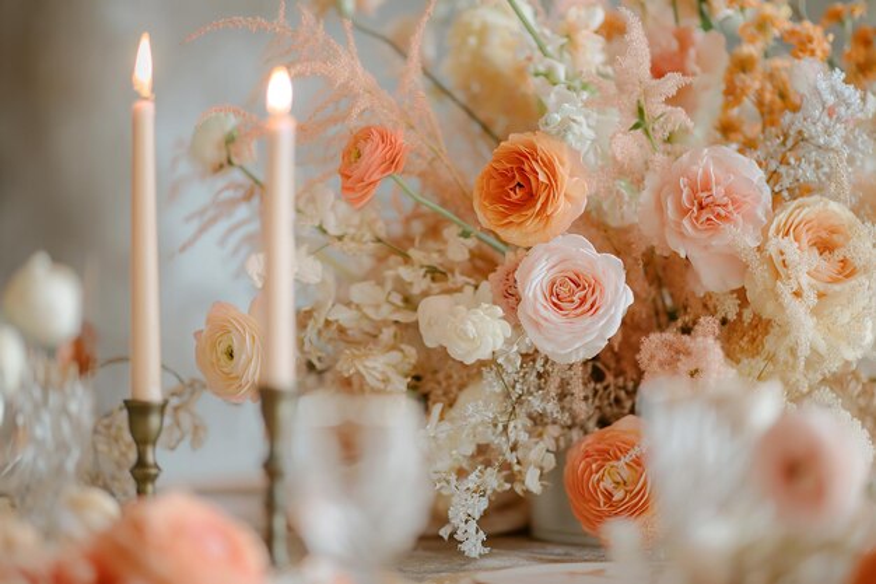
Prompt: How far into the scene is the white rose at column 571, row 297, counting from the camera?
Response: Roughly 3.9 ft

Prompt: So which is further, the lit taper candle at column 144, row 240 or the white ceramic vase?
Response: The white ceramic vase

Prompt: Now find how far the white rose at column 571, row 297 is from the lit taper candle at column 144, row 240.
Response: Roughly 1.0 ft

